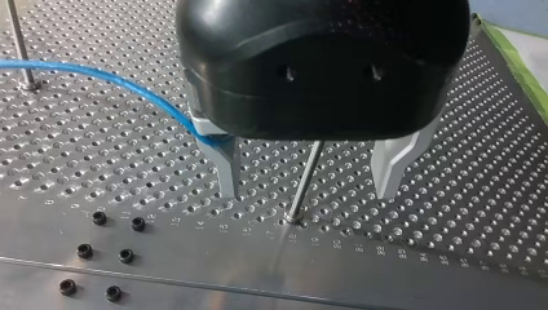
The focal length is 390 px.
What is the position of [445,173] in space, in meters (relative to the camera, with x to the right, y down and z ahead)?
(0.190, 0.011, 0.447)

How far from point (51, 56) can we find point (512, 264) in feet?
1.754

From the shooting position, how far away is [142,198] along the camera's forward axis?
338mm

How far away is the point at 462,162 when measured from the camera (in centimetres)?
47.1

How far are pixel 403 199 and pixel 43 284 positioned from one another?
0.322 m

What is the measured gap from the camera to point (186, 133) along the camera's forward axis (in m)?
0.408

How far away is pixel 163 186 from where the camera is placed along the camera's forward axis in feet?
1.151

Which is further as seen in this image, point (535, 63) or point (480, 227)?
point (535, 63)

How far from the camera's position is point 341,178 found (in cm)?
40.6

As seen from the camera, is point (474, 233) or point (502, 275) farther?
point (474, 233)

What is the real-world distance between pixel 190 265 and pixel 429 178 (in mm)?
277

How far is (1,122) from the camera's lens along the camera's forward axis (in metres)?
0.371

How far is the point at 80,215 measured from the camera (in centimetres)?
31.4

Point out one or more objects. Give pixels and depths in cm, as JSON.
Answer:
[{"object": "post", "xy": [313, 160], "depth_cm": 30.6}]

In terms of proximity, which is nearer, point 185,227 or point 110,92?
point 185,227

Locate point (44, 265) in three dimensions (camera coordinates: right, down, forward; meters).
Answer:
(-0.165, 0.072, 0.279)

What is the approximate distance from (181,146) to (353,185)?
0.585 feet

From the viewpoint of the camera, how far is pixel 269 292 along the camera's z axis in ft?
0.981
